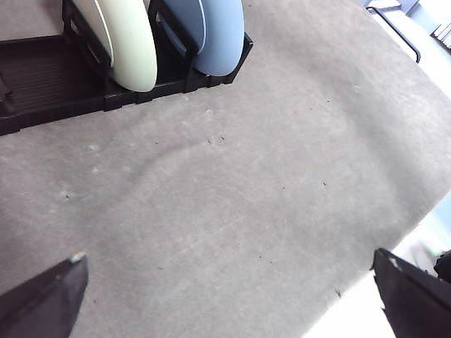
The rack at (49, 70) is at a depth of 46.1 cm.
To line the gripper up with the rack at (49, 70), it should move 22.0 cm to the left and 2.3 cm up.
